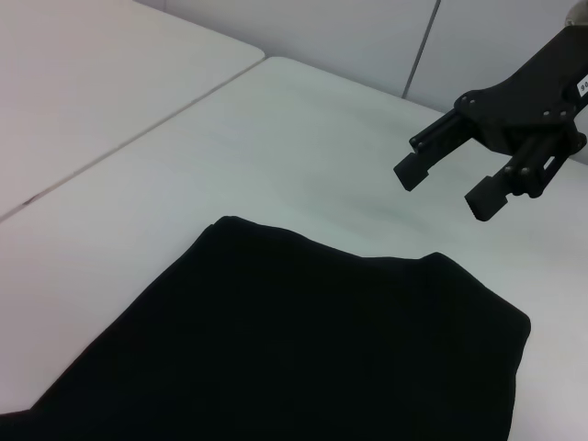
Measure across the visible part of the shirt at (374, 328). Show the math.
Physical size ≈ 30.5 cm
Endpoints: (106, 328), (529, 328)
Size in pixels = 529 - 106 = 423 px
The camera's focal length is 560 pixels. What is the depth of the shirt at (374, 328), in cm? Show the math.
Depth = focal length · physical size / size in pixels = 560 · 30.5 / 423 = 40.4 cm
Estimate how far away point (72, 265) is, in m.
0.389
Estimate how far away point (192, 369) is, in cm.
33.4
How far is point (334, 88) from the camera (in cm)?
76.3
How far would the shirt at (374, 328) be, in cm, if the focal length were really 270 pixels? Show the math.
Depth = focal length · physical size / size in pixels = 270 · 30.5 / 423 = 19.5 cm
